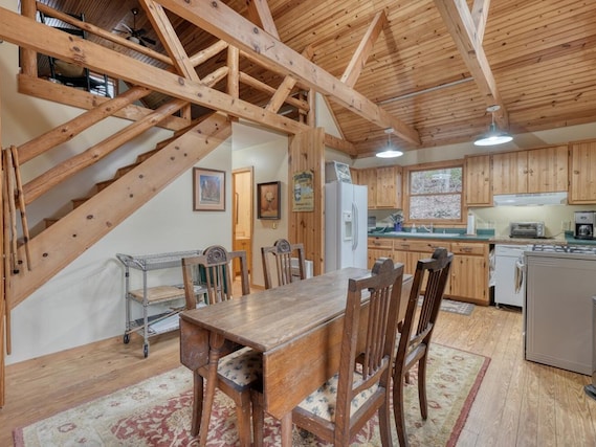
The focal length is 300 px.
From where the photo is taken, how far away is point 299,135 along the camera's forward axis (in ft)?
14.0

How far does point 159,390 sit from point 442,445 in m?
1.88

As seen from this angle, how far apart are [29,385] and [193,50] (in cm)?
491

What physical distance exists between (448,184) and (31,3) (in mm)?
5552

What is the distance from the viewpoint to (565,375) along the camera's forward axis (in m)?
2.37

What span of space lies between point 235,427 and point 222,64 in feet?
17.0

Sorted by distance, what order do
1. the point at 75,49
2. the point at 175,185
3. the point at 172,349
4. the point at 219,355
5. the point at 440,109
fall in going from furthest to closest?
the point at 440,109
the point at 175,185
the point at 172,349
the point at 75,49
the point at 219,355

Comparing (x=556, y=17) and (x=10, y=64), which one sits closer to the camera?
(x=10, y=64)

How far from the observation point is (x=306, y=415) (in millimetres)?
1243

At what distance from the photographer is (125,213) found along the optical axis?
2962mm

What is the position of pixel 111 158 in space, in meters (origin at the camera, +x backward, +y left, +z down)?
(-3.18, 1.98, -0.69)

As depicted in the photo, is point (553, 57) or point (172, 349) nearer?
point (172, 349)

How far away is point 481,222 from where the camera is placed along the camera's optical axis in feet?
15.5

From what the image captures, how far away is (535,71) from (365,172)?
9.18ft

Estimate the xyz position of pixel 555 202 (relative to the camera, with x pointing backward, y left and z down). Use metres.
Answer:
(-3.94, -3.46, -0.28)

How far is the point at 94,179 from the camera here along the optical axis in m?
3.09

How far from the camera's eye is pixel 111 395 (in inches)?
83.0

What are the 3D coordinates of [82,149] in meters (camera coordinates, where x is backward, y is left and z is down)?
(-2.91, 2.10, -0.73)

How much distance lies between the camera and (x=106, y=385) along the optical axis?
88.1 inches

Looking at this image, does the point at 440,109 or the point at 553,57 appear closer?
the point at 553,57

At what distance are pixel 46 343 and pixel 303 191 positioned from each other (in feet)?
10.5

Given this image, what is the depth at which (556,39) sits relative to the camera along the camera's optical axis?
3.31 metres

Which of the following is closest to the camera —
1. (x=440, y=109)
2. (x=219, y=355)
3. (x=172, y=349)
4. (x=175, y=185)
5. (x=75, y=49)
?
(x=219, y=355)
